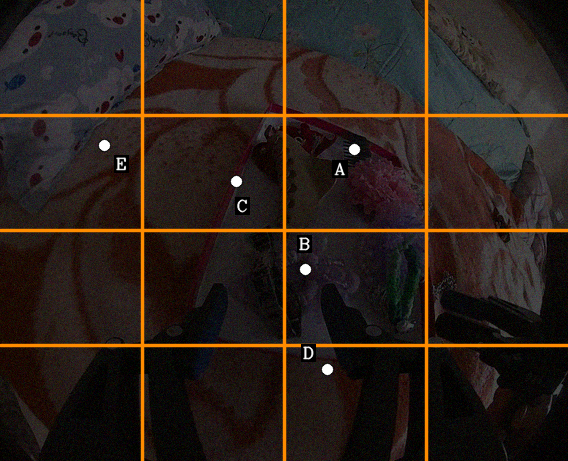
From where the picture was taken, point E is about 19.2 cm away.
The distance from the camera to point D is 13.9 cm.
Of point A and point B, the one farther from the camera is point A.
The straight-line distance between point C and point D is 17.4 cm.
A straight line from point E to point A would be 32.9 cm long.
